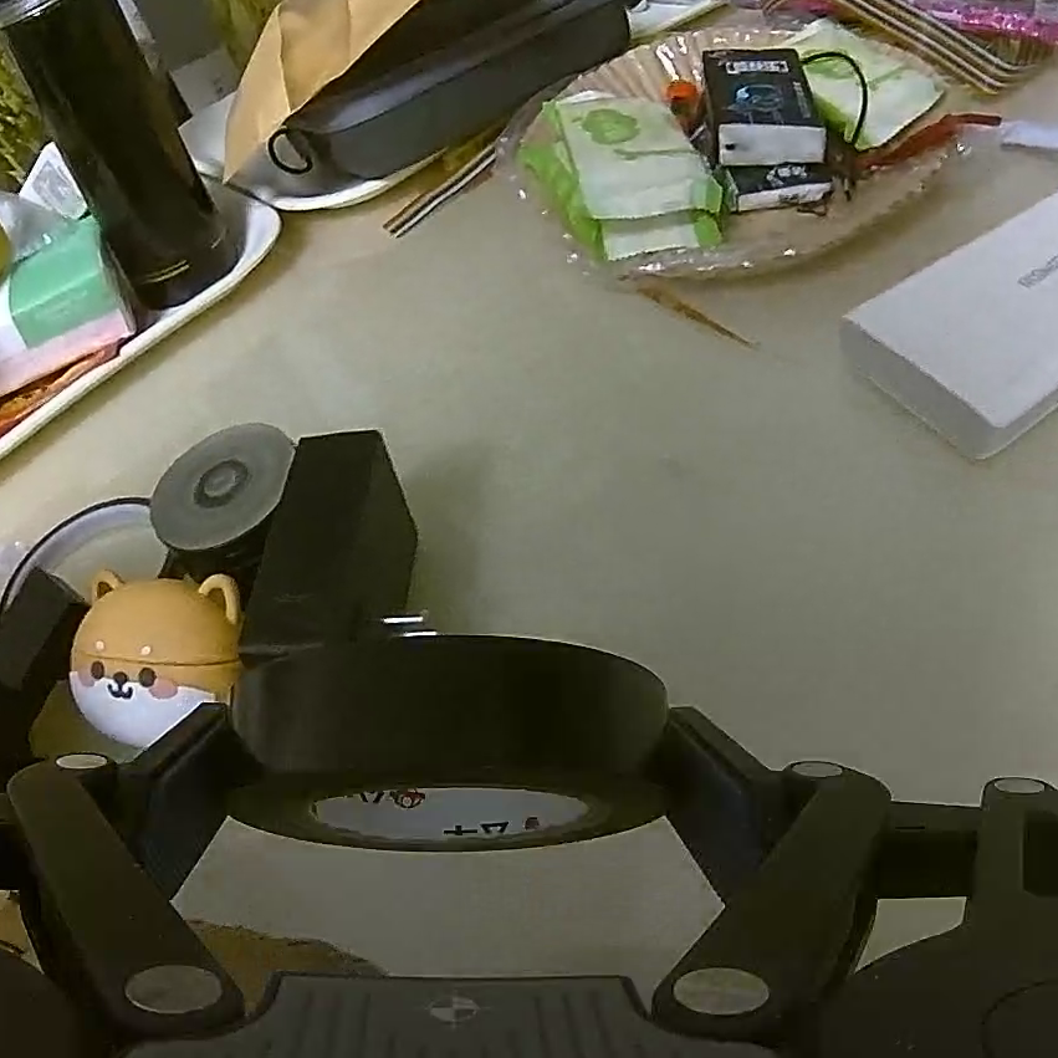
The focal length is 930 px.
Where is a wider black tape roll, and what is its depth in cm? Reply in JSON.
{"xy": [397, 739], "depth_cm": 10.3}
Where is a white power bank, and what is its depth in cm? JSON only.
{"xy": [984, 341], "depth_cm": 27.8}
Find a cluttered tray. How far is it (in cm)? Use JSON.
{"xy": [259, 223], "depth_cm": 52.0}
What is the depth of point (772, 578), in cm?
27.5
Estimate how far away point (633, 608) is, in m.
0.28
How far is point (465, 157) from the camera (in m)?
0.51
